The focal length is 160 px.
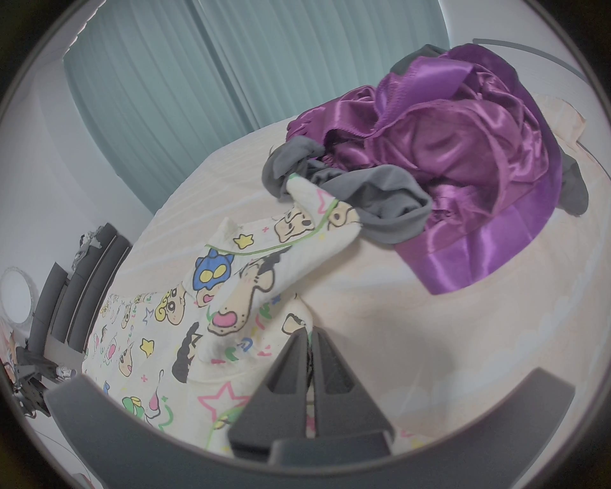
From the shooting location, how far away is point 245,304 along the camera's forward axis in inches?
3.20

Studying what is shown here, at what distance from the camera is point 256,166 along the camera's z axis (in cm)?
32.5

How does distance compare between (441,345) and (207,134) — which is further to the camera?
(207,134)

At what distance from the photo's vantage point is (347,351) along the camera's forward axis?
0.260 ft

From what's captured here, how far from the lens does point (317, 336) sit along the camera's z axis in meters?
0.08

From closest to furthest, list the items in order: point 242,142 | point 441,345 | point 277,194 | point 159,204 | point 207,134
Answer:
point 441,345, point 277,194, point 242,142, point 207,134, point 159,204

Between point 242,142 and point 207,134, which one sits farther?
point 207,134

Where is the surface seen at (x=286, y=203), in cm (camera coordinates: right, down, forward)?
(-2.2, -4.8, 18.8)

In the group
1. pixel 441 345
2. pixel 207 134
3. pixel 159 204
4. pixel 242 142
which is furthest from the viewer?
pixel 159 204

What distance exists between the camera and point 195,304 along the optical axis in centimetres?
11.5

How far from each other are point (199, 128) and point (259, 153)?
120.5cm

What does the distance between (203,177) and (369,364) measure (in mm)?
638

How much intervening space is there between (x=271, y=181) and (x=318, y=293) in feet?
0.36

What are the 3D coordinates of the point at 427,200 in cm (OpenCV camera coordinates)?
(7.2, -2.6, 8.2)

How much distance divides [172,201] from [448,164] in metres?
0.70

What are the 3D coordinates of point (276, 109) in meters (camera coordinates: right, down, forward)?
(-0.209, -0.986, 0.993)

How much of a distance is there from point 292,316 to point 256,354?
32mm

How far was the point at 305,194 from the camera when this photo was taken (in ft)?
0.37

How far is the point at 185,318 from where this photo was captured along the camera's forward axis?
11.2cm

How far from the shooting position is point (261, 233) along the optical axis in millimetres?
159

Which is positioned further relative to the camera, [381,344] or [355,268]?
[355,268]

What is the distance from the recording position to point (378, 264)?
0.11 meters
